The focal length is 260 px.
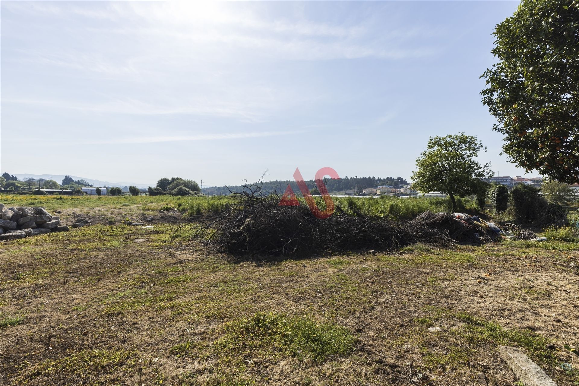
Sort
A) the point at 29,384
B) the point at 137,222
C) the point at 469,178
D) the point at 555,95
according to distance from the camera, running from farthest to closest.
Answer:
1. the point at 469,178
2. the point at 137,222
3. the point at 555,95
4. the point at 29,384

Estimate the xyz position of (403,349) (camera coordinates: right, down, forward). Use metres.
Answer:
(1.18, 1.62, 2.68)

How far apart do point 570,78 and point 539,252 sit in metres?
5.14

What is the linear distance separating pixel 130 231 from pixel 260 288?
7678mm

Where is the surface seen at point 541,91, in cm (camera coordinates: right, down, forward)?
(391, -157, 402)

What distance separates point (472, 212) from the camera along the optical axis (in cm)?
1544

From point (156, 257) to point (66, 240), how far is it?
4.03m

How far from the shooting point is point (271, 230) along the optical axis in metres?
7.45

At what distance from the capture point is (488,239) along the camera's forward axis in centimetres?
860

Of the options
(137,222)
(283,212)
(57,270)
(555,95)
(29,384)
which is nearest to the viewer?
(29,384)

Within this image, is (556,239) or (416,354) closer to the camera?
(416,354)

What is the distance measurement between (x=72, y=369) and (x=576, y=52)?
6.95 meters

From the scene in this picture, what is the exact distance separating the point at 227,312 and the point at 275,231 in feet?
13.3

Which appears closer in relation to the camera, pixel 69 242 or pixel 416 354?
pixel 416 354

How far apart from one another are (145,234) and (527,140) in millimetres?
11048

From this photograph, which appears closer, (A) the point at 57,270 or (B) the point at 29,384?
(B) the point at 29,384

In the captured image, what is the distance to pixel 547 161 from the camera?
181 inches

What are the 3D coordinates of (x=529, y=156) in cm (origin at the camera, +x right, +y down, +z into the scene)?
(478, -73, 514)

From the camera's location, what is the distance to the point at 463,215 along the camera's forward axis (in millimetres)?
9789

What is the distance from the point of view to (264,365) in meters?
2.46

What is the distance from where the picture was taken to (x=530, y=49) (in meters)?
4.29

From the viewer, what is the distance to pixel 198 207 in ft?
46.4

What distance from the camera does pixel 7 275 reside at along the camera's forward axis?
16.2 ft
